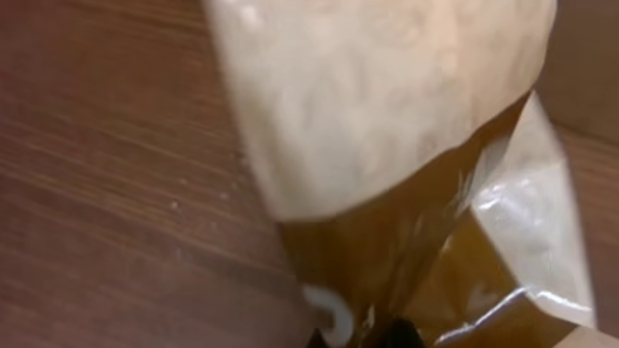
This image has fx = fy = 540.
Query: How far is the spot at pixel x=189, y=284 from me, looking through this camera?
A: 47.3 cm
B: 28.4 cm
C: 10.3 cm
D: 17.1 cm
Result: B
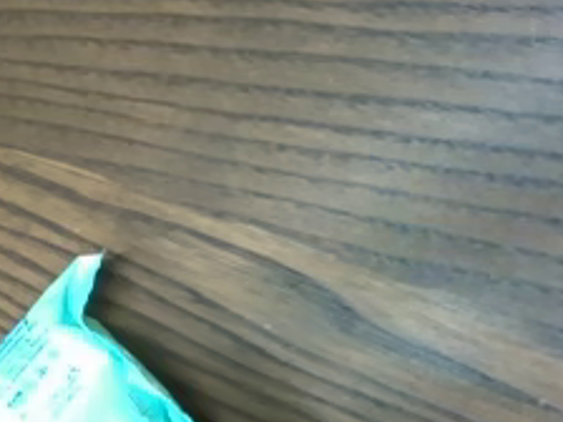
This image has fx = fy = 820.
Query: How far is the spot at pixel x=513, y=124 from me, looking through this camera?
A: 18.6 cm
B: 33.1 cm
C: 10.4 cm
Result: A
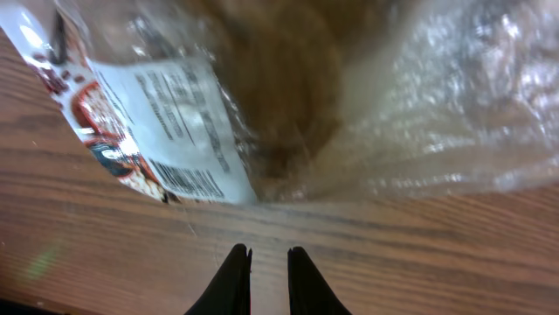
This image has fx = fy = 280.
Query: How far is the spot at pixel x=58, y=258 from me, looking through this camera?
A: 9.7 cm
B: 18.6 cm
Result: B
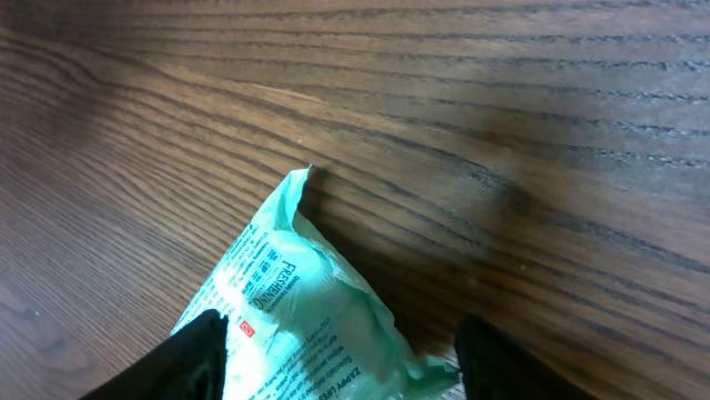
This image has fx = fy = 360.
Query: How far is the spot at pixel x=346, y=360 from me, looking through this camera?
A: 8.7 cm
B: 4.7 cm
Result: A
